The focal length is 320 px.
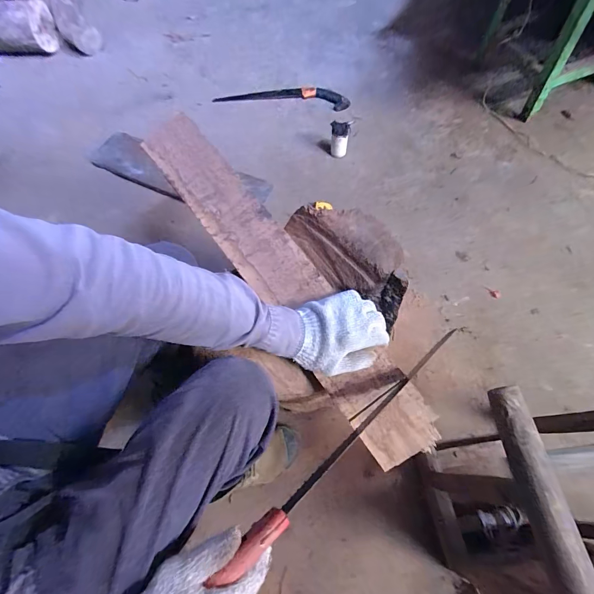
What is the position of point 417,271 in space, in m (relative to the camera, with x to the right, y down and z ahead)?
(0.347, -0.073, 0.923)

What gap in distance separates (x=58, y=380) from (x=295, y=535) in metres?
0.572

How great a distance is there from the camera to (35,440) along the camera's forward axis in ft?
1.242

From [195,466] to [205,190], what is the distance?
1.579ft

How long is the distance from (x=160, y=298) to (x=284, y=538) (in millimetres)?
641

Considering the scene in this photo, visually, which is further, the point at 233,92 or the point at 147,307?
the point at 233,92

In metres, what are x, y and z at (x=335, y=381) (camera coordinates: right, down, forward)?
(0.058, 0.128, 0.483)

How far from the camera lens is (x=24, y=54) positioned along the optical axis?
4.946 ft

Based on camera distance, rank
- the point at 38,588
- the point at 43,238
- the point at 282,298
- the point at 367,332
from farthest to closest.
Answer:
1. the point at 282,298
2. the point at 367,332
3. the point at 38,588
4. the point at 43,238

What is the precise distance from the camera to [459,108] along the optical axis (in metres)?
1.172

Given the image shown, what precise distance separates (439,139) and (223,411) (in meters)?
1.182

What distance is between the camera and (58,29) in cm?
143.7

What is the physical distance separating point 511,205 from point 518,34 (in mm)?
613

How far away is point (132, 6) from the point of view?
1649mm

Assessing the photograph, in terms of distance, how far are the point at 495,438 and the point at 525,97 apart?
43.84 inches

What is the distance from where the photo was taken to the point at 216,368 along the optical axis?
1.204 ft

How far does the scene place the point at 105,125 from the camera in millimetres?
1291

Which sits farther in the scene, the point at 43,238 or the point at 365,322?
the point at 365,322

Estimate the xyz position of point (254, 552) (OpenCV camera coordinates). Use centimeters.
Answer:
(-4.0, 24.4, 30.7)

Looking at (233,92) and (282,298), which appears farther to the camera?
(233,92)

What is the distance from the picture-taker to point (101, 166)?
1156 millimetres

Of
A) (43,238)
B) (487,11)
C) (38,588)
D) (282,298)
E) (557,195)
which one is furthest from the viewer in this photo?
(487,11)

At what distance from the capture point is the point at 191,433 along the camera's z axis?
1.067ft
